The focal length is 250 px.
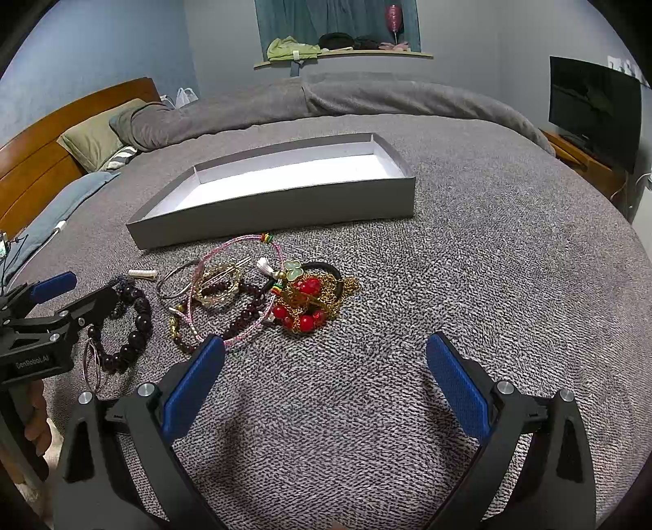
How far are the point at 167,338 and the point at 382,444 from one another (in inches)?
6.22

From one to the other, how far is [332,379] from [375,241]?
0.107m

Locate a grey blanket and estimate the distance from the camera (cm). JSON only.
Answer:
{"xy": [469, 265], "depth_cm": 15.6}

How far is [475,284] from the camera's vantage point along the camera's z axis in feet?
0.480

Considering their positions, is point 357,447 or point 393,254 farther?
point 393,254

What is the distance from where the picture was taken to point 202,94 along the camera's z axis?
1918mm

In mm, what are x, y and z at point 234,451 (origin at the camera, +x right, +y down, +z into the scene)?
(-48, 99, 102)

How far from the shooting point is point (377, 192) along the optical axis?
0.191 metres

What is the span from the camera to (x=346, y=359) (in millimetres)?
133

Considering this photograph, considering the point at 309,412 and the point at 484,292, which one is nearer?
the point at 309,412

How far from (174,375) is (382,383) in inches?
3.95

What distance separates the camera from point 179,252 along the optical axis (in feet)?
0.697

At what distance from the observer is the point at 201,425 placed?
0.113 metres

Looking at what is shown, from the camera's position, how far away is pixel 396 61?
1583 millimetres

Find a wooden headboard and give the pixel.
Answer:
(37, 163)

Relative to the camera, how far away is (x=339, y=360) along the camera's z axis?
0.439 ft

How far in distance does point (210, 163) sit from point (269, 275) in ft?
0.940

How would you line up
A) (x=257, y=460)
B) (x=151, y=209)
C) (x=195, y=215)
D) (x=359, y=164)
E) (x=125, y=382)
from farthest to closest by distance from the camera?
(x=359, y=164)
(x=151, y=209)
(x=195, y=215)
(x=125, y=382)
(x=257, y=460)

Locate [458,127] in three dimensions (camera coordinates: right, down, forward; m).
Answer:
(0.332, -0.341, 0.479)
